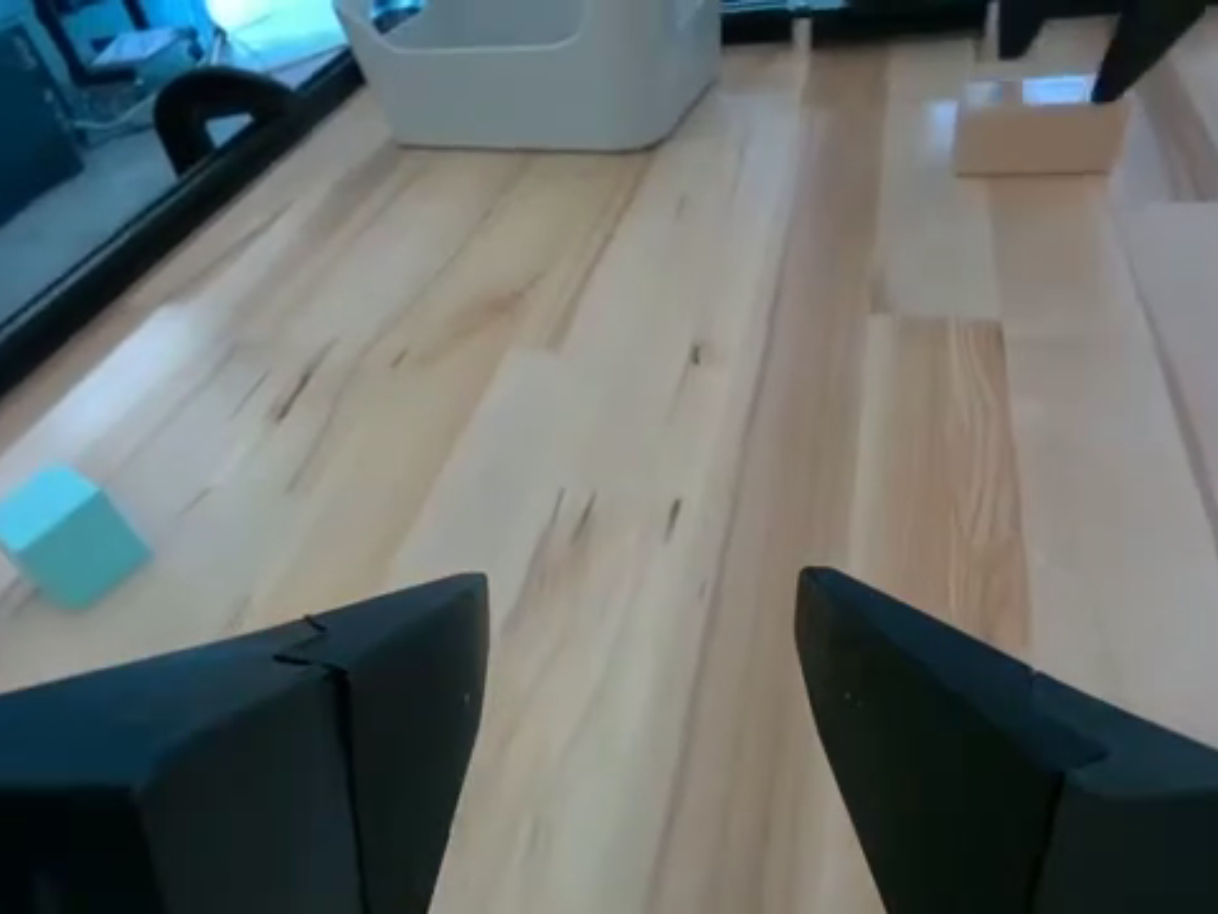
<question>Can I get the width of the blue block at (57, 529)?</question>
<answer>Approximately 4.2 centimetres</answer>
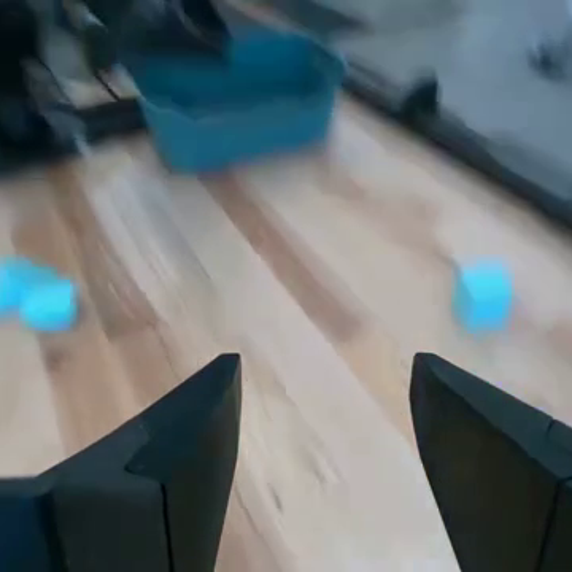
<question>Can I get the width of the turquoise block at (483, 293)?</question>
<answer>Approximately 3.6 centimetres</answer>
